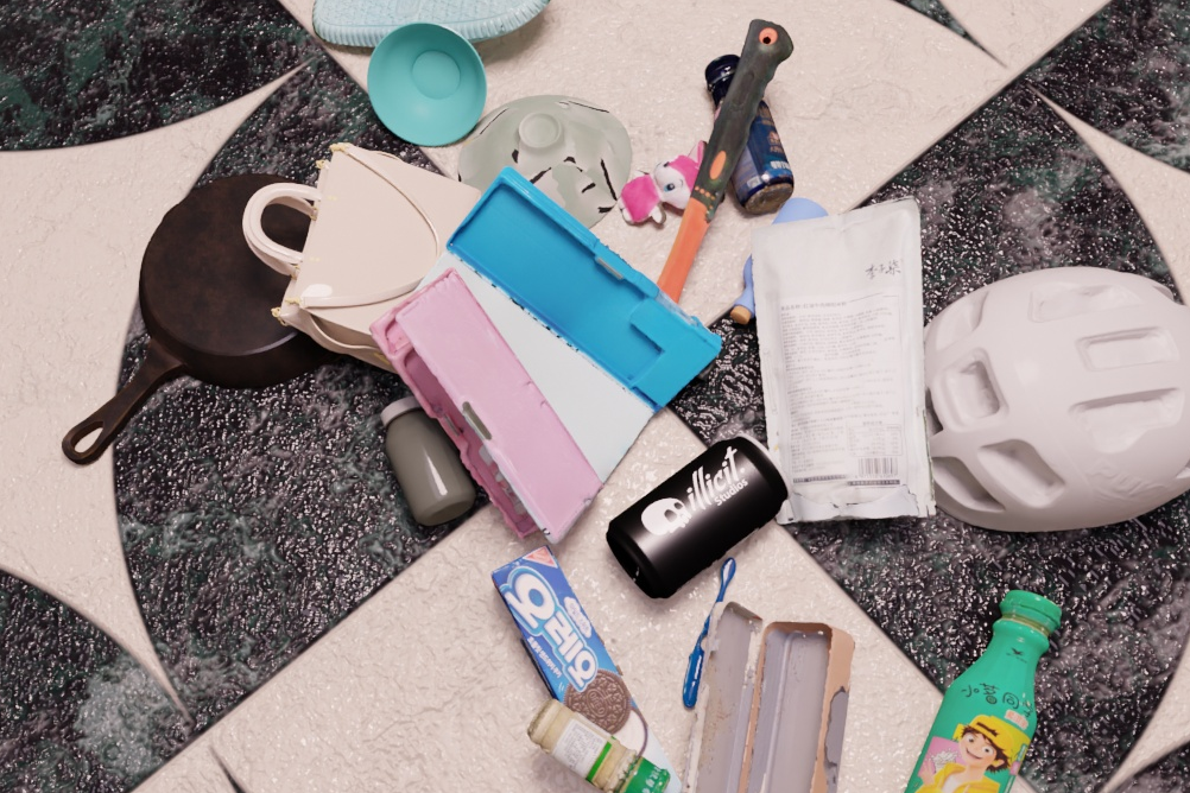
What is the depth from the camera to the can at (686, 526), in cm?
92.2
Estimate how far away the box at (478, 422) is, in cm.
89.8
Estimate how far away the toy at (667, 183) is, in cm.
105.2
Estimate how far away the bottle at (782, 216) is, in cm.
101.2
